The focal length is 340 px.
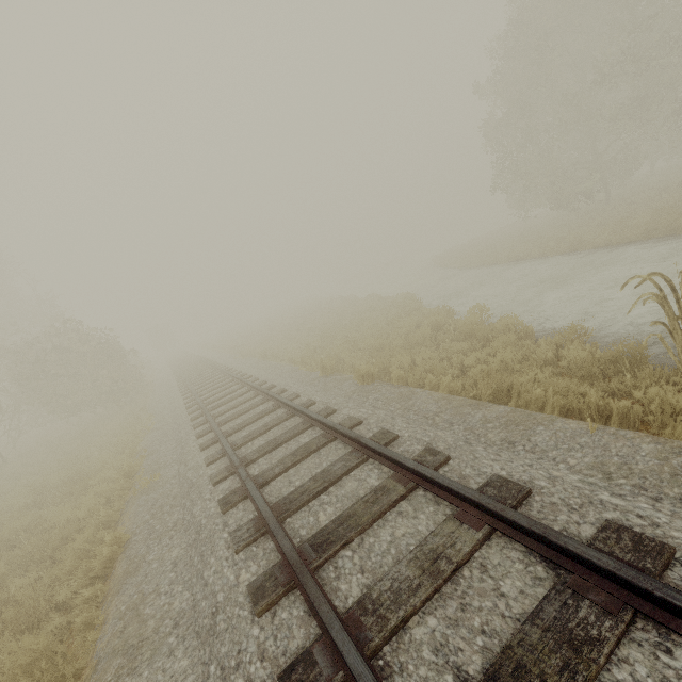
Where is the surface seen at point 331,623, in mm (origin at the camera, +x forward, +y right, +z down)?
(2432, -65, 2018)

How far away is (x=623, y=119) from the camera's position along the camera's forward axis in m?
19.4

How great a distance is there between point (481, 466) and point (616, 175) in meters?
29.9

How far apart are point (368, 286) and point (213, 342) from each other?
20874 millimetres

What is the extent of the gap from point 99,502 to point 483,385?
8376mm

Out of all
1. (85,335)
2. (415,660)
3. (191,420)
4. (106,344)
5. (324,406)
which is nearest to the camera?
(415,660)

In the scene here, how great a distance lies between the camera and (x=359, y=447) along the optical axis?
16.1 feet

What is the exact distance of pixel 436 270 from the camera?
30.3m

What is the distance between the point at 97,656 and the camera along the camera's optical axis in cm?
361

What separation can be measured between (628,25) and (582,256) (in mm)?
11533

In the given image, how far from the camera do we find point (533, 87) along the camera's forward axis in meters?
20.4

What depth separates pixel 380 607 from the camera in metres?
2.59

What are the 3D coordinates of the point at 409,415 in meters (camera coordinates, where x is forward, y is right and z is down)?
(5.73, 1.16, 1.25)

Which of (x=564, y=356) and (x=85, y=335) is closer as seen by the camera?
(x=564, y=356)

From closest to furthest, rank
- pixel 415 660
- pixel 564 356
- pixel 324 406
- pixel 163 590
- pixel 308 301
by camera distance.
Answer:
pixel 415 660, pixel 163 590, pixel 564 356, pixel 324 406, pixel 308 301

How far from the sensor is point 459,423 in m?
4.92

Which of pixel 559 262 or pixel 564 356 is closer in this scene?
pixel 564 356

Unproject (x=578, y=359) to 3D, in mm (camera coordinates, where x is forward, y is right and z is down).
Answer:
(5797, 4031, 317)

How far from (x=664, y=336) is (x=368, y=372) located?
5.69 metres

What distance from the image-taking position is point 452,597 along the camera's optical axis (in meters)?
2.53

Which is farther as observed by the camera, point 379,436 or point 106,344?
point 106,344

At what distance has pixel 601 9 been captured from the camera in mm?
20203
